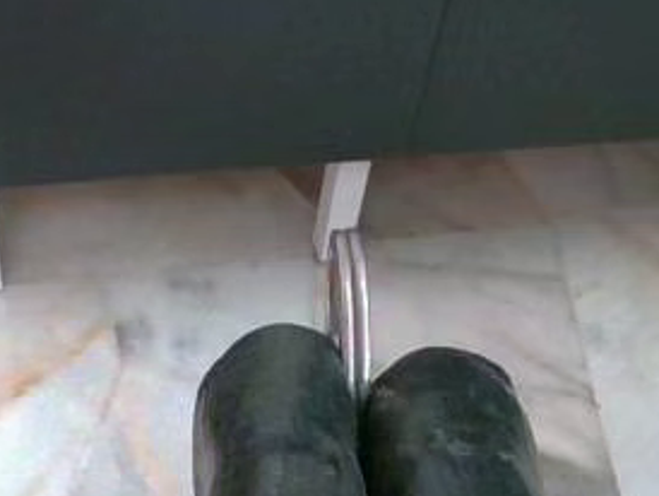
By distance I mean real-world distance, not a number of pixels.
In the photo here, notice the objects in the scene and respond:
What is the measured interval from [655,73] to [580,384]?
345 mm

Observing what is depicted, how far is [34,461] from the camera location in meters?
0.92

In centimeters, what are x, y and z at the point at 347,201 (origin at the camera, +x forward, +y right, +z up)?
(114.3, 1.9, 5.1)

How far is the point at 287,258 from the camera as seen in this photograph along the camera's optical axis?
3.899 ft

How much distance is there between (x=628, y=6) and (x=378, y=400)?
93.0 cm

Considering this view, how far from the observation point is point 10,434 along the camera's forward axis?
3.084ft

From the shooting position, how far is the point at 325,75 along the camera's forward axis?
894 mm

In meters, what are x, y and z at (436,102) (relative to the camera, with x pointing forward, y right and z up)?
(0.956, 0.099, 0.135)

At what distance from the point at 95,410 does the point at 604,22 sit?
0.62 meters

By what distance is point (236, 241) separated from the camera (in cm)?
119.6

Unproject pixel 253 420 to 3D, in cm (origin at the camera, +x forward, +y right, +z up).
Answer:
(7.9, -0.6, -1.4)

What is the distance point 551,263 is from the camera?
127.0cm

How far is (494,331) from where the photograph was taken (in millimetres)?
1164

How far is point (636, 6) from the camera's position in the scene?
37.43 inches

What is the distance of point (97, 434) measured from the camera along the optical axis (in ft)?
3.14
